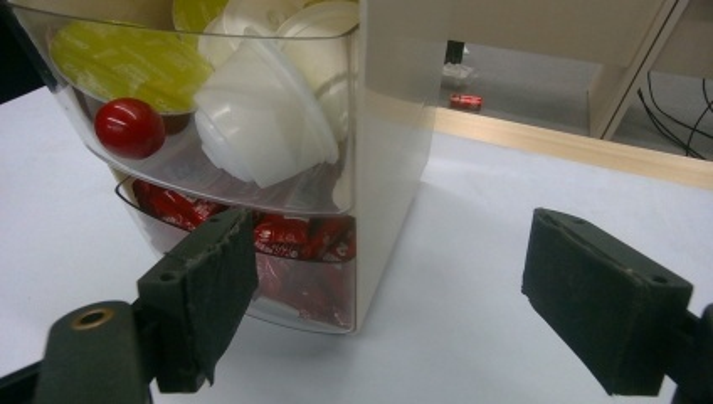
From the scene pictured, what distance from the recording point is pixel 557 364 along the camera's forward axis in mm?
191

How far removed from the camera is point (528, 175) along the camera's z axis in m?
0.31

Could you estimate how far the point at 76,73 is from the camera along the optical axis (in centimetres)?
12.1

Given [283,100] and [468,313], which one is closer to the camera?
[283,100]

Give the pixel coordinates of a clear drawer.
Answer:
(278,197)

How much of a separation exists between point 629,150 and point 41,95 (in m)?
0.64

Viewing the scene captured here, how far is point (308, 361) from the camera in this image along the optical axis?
19.3 centimetres

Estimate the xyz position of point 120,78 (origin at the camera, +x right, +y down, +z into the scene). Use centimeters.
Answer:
(-7.9, -4.1, 12.2)

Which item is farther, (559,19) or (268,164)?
(559,19)

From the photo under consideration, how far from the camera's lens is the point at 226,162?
117mm

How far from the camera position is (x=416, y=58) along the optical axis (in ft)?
0.49

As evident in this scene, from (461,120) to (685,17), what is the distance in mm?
1325

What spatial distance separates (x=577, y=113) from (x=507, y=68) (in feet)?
1.74

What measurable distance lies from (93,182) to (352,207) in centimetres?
27.9

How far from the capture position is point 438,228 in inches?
10.30

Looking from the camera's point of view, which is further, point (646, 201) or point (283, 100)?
point (646, 201)

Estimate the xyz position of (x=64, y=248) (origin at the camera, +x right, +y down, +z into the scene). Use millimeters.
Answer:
(-200, 32, 249)

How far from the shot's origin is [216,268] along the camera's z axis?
75 mm
